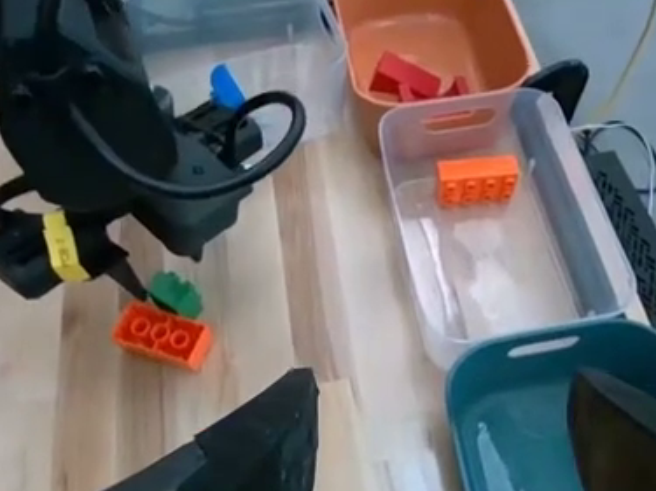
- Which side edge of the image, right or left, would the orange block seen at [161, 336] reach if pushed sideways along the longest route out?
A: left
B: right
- B
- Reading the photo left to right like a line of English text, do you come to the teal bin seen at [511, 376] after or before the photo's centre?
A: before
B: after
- B
